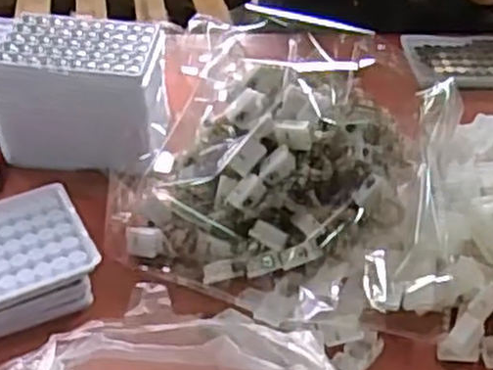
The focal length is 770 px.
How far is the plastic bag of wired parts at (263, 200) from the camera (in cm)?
56.0
